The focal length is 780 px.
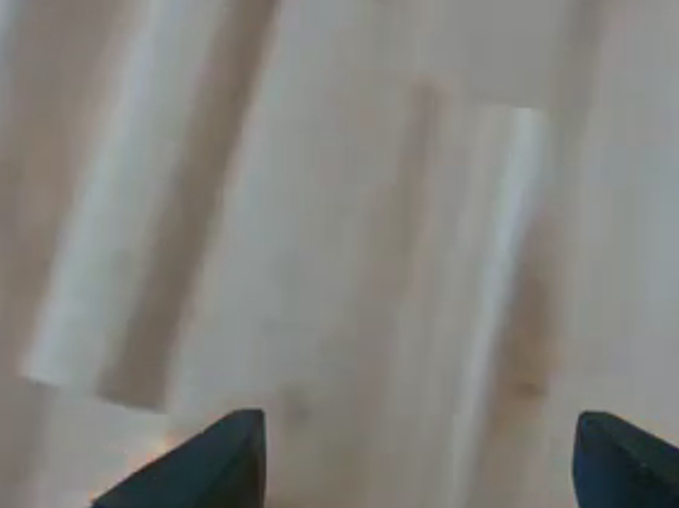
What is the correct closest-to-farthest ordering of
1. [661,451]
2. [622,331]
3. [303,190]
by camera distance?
[661,451], [622,331], [303,190]

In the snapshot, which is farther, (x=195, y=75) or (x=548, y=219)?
(x=195, y=75)

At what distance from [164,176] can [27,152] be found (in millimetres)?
45

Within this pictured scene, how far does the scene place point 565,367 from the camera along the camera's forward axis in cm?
21.4

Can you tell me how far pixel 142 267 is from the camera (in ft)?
0.770

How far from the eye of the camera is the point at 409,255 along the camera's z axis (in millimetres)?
227

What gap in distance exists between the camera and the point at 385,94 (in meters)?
0.241

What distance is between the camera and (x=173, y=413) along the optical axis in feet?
0.729

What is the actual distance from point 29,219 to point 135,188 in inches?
1.34

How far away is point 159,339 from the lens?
0.228 metres

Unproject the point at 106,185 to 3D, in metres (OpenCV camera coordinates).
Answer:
(-0.071, -0.021, 0.243)

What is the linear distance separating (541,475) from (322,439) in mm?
61

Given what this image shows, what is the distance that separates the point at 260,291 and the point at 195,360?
0.028 meters

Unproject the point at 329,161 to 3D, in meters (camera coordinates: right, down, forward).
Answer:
(-0.003, -0.027, 0.237)

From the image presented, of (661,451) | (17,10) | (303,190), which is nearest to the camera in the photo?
(661,451)

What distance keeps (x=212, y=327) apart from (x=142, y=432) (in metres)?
0.036

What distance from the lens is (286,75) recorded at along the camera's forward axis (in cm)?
24.6

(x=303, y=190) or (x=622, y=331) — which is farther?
(x=303, y=190)

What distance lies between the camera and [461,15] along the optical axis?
0.804 ft

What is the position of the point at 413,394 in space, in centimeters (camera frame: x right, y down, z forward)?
(2.1, 4.0, 21.6)

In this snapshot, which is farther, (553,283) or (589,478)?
(553,283)

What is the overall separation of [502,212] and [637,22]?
0.239 ft

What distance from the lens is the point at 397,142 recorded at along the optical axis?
23.7 centimetres
